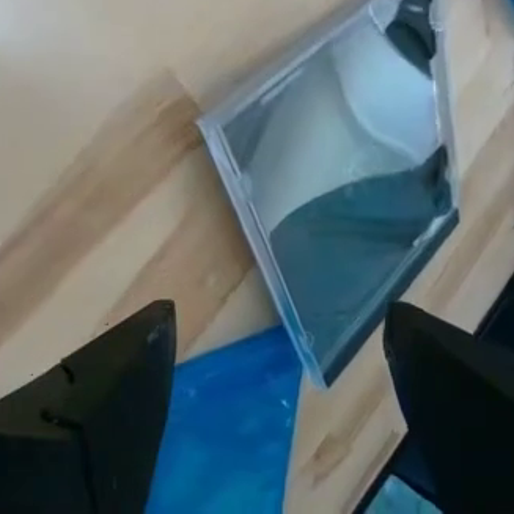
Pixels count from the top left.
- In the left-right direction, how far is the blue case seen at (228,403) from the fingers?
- It comes to 1.5 centimeters to the left.
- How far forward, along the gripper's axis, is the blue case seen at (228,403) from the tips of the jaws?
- I'd say 10.1 centimeters.
